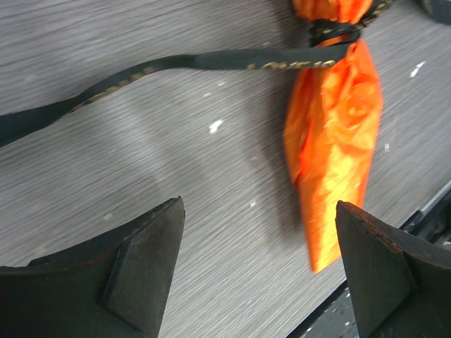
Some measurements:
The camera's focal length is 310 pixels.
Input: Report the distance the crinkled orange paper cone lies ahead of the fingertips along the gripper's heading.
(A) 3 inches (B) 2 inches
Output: A
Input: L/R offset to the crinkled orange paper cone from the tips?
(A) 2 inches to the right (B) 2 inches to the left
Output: A
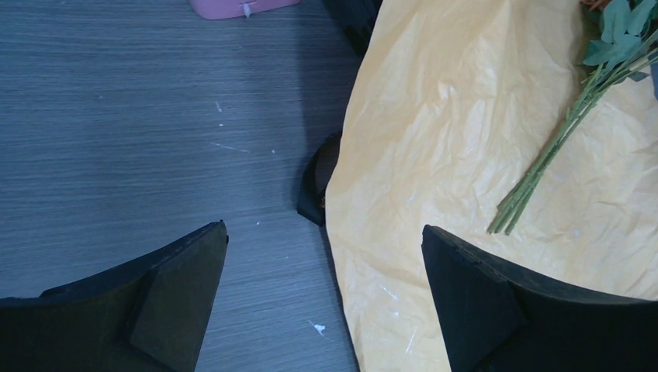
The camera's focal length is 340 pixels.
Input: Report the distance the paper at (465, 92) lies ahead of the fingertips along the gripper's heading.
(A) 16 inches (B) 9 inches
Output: B
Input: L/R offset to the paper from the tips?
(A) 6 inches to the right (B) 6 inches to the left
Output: A
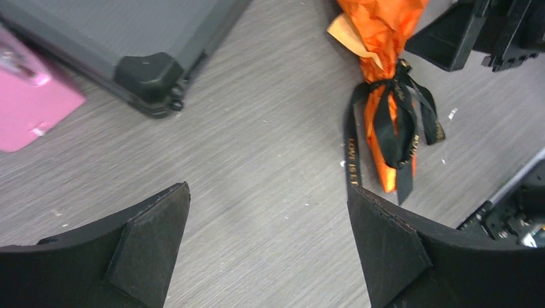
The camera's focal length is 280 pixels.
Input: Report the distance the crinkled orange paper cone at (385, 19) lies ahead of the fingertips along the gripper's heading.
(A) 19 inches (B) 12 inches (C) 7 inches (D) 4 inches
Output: B
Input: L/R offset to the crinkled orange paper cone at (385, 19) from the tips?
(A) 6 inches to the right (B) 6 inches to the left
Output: A
